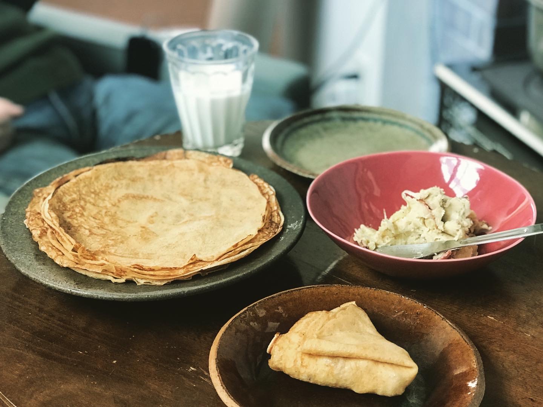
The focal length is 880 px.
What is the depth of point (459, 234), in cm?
64.6
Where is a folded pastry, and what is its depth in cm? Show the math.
Position in the image: (342, 353)
Edges: (274, 337), (417, 371)
Size in the image = sqrt((417 - 274)^2 + (371 - 337)^2) = 147 px
Actual size: about 9.3 cm
Depth = focal length * actual size / size in the image = 880 * 9.3 / 147 = 55.7 cm
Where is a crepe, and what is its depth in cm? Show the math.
Position in the image: (153, 216)
Edges: (27, 225), (279, 208)
Size in the image = sqrt((279 - 27)^2 + (225 - 208)^2) = 253 px
Actual size: about 19.6 cm
Depth = focal length * actual size / size in the image = 880 * 19.6 / 253 = 68.2 cm
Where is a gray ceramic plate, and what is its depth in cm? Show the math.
Position in the image: (345, 136)
Edges: (262, 145), (438, 129)
Size in the image = sqrt((438 - 262)^2 + (145 - 129)^2) = 177 px
Actual size: about 17.4 cm
Depth = focal length * actual size / size in the image = 880 * 17.4 / 177 = 86.5 cm
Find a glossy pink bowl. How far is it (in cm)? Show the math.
Position in the image: (416, 172)
Edges: (307, 198), (535, 208)
Size in the image = sqrt((535 - 307)^2 + (208 - 198)^2) = 228 px
Actual size: about 18.7 cm
Depth = focal length * actual size / size in the image = 880 * 18.7 / 228 = 72.2 cm
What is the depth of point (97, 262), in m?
0.610
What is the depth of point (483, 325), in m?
0.623
